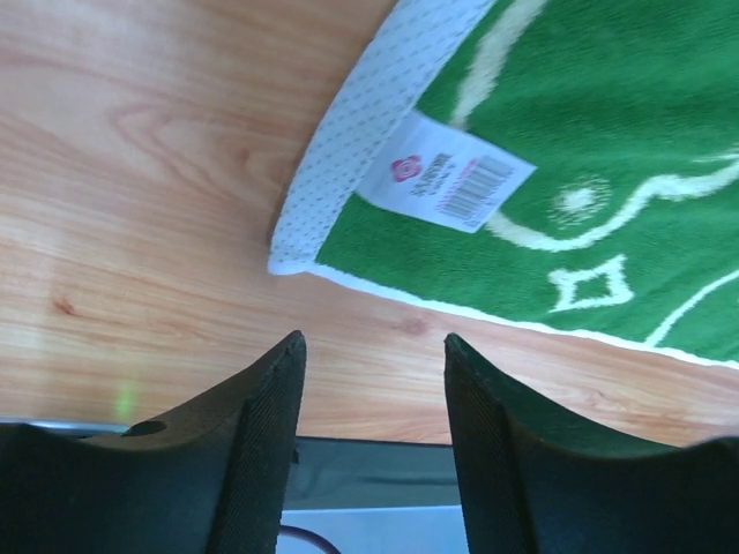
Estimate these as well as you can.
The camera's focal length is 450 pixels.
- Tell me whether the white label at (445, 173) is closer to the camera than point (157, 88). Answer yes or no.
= No.
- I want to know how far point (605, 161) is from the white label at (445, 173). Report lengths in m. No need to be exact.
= 0.05
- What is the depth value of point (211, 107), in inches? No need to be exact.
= 4
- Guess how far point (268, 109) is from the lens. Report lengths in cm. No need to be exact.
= 11
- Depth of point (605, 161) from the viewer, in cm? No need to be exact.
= 14
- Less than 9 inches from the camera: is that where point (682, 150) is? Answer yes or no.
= Yes.
